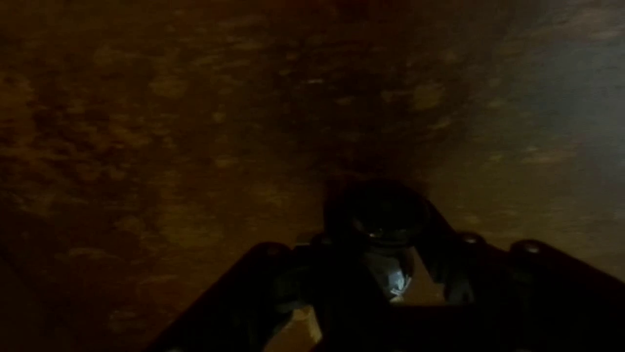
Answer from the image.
Please report the distance between the lens and the spot at (x=48, y=21). Use centimetres. No need to be exact.
12 cm

Verify: the spot at (x=163, y=82) has smaller depth from the camera than the spot at (x=584, y=190). Reply YES or NO.
YES

What is the depth value of the spot at (x=37, y=99) in centimetres? No need to be exact.
14 cm

What is the true 3D distance from the spot at (x=65, y=258) to the spot at (x=37, y=99) in centimetres? No need to be exact.
11 cm

Which has more distance from the camera: the spot at (x=550, y=136) or the spot at (x=65, y=258)?
the spot at (x=65, y=258)

How much distance separates the camera from the spot at (x=442, y=116) in centimetres? No need to be exact.
14 cm

